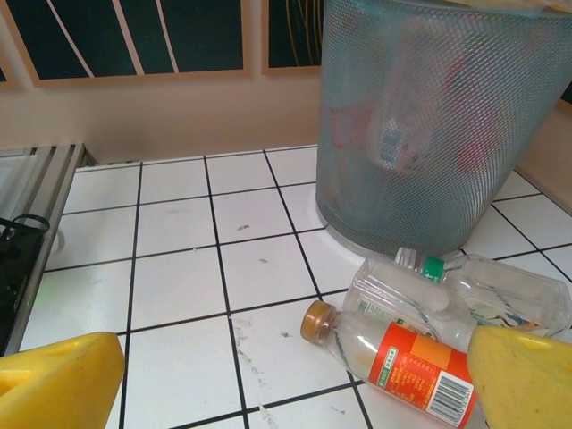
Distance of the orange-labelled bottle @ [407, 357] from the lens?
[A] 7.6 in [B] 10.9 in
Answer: [B] 10.9 in
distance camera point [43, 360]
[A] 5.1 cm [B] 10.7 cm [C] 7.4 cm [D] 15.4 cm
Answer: [C] 7.4 cm
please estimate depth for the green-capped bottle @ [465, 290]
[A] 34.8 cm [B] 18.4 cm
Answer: [A] 34.8 cm
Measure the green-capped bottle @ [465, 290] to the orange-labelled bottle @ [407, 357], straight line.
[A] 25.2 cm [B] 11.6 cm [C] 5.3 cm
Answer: [B] 11.6 cm
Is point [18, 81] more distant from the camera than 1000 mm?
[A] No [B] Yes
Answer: [A] No
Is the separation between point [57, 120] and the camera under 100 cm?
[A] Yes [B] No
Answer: [A] Yes
